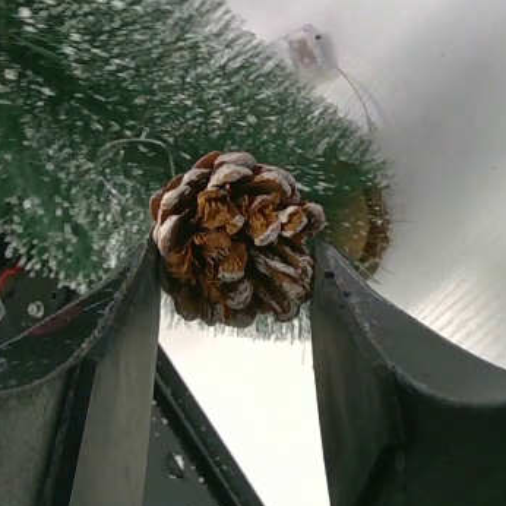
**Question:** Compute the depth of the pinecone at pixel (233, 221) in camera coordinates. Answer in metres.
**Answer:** 0.127 m

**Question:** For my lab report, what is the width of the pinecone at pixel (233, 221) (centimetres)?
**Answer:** 3.5 cm

